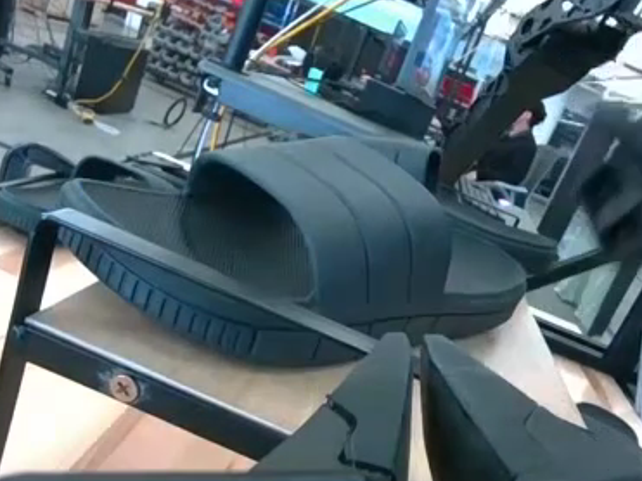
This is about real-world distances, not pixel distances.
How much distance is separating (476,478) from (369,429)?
1.6 centimetres

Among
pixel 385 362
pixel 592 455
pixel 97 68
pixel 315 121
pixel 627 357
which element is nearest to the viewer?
pixel 592 455

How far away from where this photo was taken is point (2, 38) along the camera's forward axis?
3.608 m

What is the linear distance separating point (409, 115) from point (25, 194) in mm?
707

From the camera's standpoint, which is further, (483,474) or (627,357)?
(627,357)

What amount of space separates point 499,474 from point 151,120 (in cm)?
403.7

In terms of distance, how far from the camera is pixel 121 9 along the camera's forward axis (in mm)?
3614

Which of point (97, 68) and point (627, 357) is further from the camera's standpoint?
point (97, 68)

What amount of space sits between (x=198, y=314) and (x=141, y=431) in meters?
0.188

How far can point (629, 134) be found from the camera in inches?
10.05

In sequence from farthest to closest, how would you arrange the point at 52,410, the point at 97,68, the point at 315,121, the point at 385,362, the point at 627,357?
the point at 97,68 > the point at 315,121 > the point at 627,357 > the point at 52,410 > the point at 385,362

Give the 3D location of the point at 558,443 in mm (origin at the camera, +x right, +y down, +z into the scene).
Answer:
(27, 23, 60)

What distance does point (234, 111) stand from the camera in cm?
108.8

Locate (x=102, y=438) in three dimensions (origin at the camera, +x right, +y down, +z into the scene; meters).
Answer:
(-0.124, 0.114, 0.327)

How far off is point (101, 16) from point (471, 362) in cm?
409.1

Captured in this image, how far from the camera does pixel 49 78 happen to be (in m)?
3.769

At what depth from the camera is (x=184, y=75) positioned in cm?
376.2

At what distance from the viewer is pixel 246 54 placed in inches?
44.80

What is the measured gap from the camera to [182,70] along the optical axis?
3.754 m

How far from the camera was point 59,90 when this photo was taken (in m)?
3.560

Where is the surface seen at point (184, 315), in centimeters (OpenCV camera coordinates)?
(-4.6, 2.6, 19.3)

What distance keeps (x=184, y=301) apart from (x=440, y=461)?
128 mm

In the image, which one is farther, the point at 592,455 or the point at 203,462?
the point at 203,462
